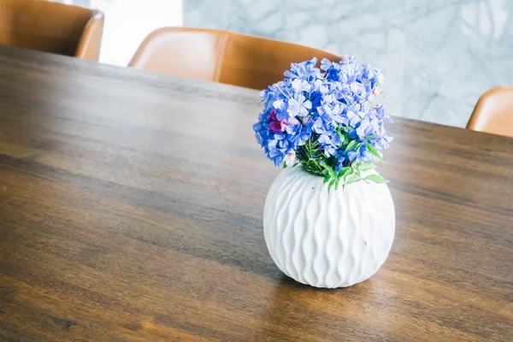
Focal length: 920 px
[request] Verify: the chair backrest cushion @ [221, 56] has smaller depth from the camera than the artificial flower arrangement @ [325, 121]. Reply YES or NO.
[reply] NO
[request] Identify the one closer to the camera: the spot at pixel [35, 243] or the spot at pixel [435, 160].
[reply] That's the spot at pixel [35, 243].
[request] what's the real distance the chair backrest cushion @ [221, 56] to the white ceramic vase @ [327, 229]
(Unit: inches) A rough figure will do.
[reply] Somewhere around 45 in.
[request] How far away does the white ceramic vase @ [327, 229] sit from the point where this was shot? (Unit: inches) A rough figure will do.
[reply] 40 in.
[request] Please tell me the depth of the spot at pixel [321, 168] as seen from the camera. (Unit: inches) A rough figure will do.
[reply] Estimated at 40 in.
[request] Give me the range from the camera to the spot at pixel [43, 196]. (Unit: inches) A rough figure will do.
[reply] About 49 in from the camera.
